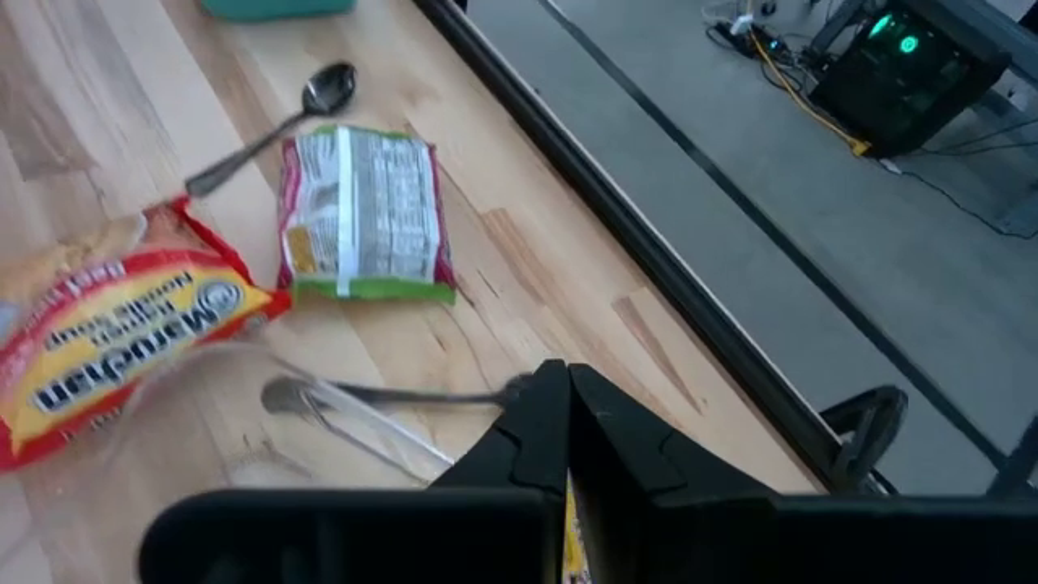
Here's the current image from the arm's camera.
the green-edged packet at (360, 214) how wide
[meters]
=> Around 0.103 meters.
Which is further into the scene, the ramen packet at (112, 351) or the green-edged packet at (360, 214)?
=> The green-edged packet.
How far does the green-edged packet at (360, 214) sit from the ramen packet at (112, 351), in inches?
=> Around 5.8 inches.
